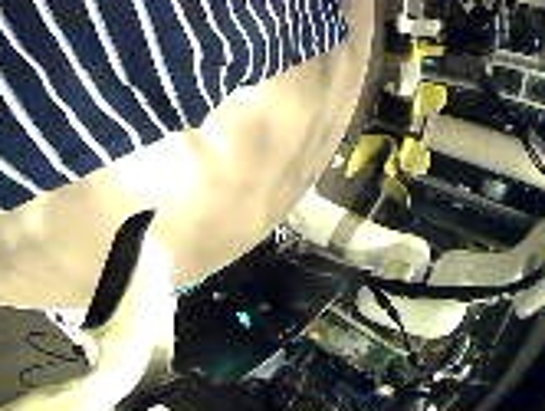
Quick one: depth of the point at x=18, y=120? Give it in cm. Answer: 8.5 cm
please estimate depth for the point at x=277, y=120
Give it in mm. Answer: 322 mm
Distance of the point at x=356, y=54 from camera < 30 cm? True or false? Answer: False
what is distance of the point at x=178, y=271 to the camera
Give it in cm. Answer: 33.5 cm
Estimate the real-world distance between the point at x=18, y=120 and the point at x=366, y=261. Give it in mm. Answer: 566 mm
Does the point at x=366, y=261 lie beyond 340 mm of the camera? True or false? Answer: True
